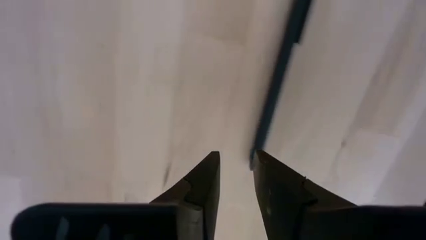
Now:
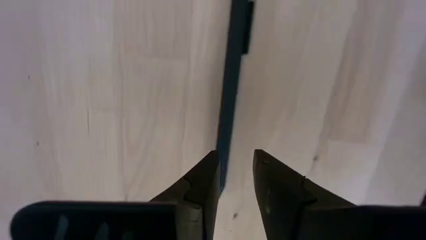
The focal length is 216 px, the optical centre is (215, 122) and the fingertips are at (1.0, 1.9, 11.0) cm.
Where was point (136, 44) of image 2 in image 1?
[201, 26]
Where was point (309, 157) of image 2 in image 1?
[337, 144]
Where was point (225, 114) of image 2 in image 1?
[269, 102]
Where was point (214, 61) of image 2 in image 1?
[269, 49]
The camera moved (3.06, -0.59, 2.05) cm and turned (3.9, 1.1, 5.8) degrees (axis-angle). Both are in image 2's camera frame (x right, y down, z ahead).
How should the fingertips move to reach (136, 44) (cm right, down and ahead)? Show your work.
Same point in image 1: (201, 26)
Lens distortion: small
Corrected for the turn = (201, 26) rotated by (-3.9, -1.1, -5.8) degrees = (189, 45)
Parallax in x = 189 - 136 = 53 px
Pixels from centre = 189 - 215 = -26 px
Depth = (focal length · move right - pixels from centre · move ahead) / parallax = (216 · 3.06 - (-26) · 2.05) / 53 = (660.96 - (-53.3)) / 53 = 714.26 / 53 = 13.5 cm
Right of the camera = (x - centre x) · depth / focal length = (136 - 215) · 13.5 / 216 = -4.9 cm
Down from the camera = (y - centre y) · depth / focal length = (44 - 122) · 13.5 / 216 = -4.9 cm
From the fingertips = (right, down, depth) - fingertips = (-4.9, -4.9, 13.5) - (1.0, 1.9, 11.0) = (-5.9, -6.8, 2.5) cm
Would the fingertips close on that exact spot? no
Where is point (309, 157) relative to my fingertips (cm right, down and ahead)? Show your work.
Same point in image 1: (337, 144)
Lens distortion: small
Corrected for the turn = (337, 144) rotated by (-3.9, -1.1, -5.8) degrees = (335, 146)
Parallax in x = 335 - 309 = 26 px
Pixels from centre = 335 - 215 = 120 px
Depth = (focal length · move right - pixels from centre · move ahead) / parallax = (216 · 3.06 - 120 · 2.05) / 26 = (660.96 - 246) / 26 = 414.96 / 26 = 16.0 cm
Right of the camera ≈ 7.1 cm
Down from the camera ≈ 2.7 cm
From the fingertips = (right, down, depth) - fingertips = (7.1, 2.7, 16.0) - (1.0, 1.9, 11.0) = (6.1, 0.8, 5.0) cm
Would the fingertips close on that exact spot? no
